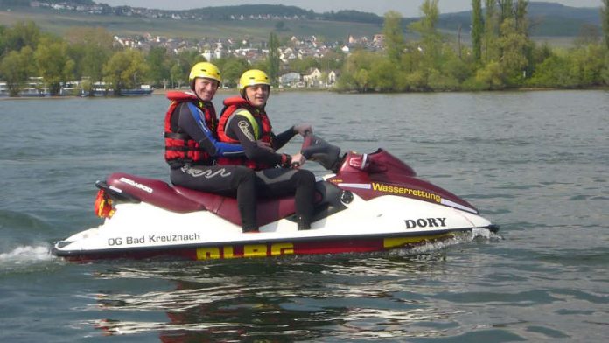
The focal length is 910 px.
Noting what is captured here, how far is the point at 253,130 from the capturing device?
26.3 ft

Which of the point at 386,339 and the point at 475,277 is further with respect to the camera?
the point at 475,277

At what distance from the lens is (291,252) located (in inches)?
324

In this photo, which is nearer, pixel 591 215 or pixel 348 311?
pixel 348 311

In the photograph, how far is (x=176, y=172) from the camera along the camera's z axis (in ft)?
27.2

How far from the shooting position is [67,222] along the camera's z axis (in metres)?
10.9

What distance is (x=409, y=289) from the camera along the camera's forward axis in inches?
293

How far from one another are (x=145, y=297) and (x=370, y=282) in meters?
1.86

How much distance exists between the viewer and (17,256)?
8.62 m

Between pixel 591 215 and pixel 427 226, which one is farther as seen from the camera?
pixel 591 215

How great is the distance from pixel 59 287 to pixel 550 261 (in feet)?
14.3

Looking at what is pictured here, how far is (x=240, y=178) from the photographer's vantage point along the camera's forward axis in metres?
7.98

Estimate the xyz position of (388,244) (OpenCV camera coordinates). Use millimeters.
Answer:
(766, 670, 8367)

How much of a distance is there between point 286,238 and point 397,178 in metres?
1.22

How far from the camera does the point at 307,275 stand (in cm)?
791

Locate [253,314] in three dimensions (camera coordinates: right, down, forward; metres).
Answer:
(-0.38, 1.07, 6.81)

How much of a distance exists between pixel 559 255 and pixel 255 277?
2875 millimetres

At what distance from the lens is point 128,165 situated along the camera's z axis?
57.2 feet

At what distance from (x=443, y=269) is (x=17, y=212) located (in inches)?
229

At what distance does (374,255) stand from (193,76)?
91.2 inches

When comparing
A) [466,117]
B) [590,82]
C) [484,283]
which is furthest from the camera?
[590,82]

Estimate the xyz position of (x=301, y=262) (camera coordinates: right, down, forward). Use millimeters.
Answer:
(-28, 828, 8266)

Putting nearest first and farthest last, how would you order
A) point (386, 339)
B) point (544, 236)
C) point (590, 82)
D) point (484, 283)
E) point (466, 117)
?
point (386, 339), point (484, 283), point (544, 236), point (466, 117), point (590, 82)
